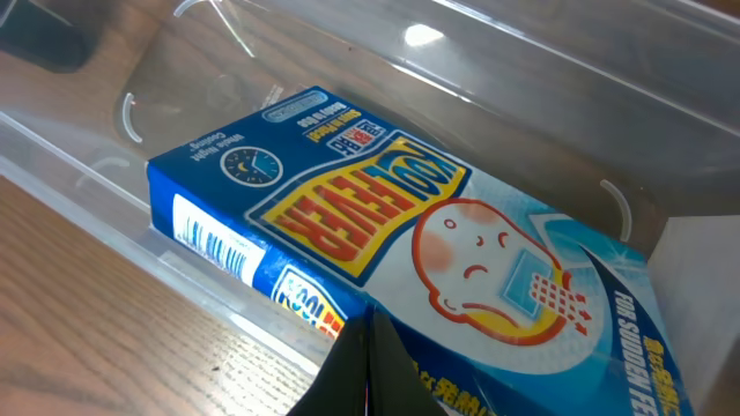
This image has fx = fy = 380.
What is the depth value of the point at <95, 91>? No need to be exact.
approx. 9 in
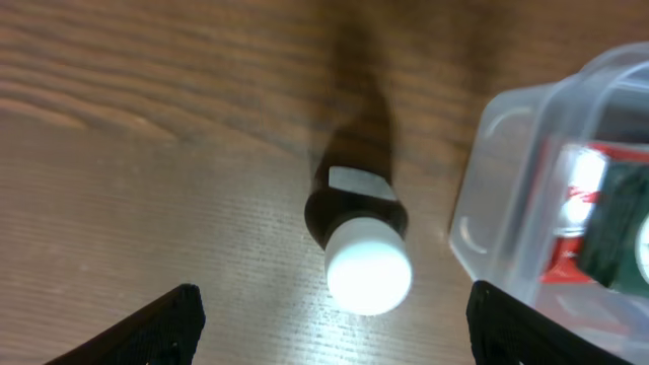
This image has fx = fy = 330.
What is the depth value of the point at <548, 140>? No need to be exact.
approx. 5 in
